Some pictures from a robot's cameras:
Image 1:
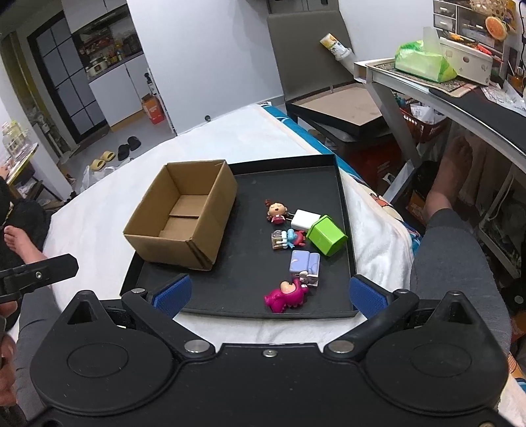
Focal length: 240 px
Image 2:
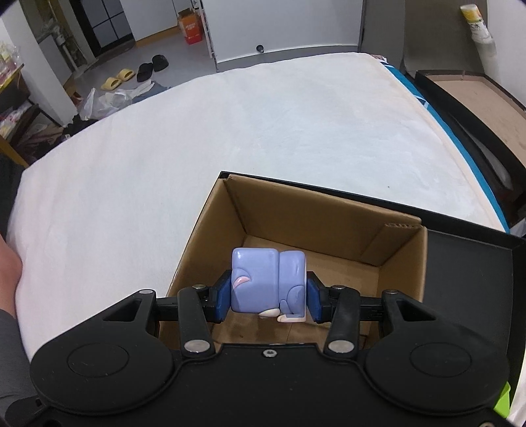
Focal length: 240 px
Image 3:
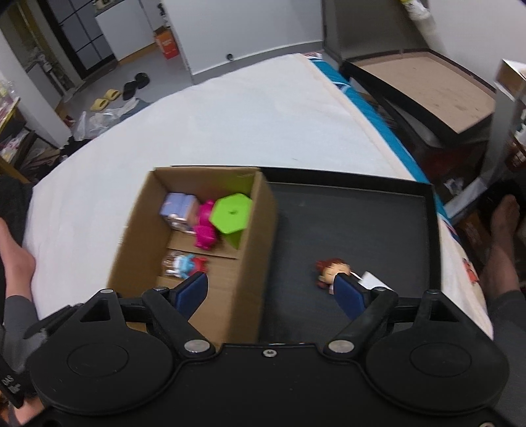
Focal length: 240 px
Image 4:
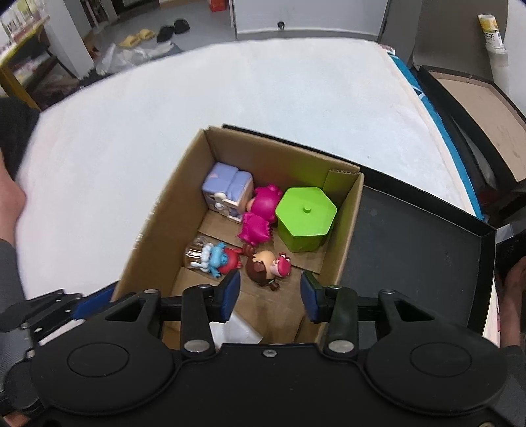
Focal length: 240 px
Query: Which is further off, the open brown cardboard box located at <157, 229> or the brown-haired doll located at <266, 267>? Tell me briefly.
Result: The brown-haired doll is farther.
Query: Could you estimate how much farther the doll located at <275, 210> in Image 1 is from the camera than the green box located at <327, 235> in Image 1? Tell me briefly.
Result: by 7.5 centimeters
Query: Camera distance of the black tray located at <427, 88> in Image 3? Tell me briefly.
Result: I'd estimate 46.6 centimeters.
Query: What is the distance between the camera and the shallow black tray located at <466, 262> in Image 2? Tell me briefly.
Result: Roughly 21.9 centimeters.
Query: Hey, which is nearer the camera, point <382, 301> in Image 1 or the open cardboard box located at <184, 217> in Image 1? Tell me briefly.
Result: Point <382, 301> in Image 1 is in front.
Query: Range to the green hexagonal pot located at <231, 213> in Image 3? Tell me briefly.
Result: Around 28.7 centimeters.
